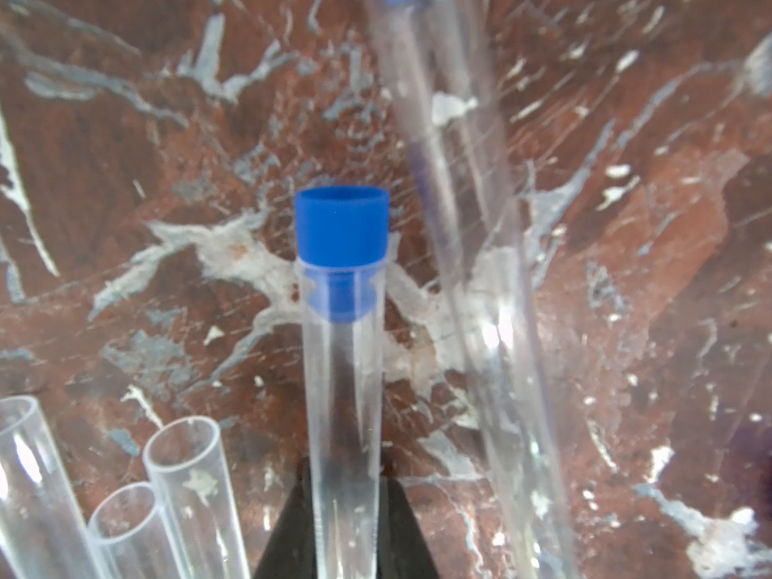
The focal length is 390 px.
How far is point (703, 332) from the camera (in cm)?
7.8
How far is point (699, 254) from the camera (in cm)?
7.3
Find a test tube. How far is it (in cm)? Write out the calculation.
Location: (185, 455)
Endpoints: (169, 530), (237, 516)
Span in the image = sqrt((237 - 169)**2 + (530 - 516)**2) = 69 px
Actual span ~ 1.7 cm
Depth = focal length * actual span / span in the image = 390 * 1.7 / 69 = 9.6 cm
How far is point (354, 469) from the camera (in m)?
0.088
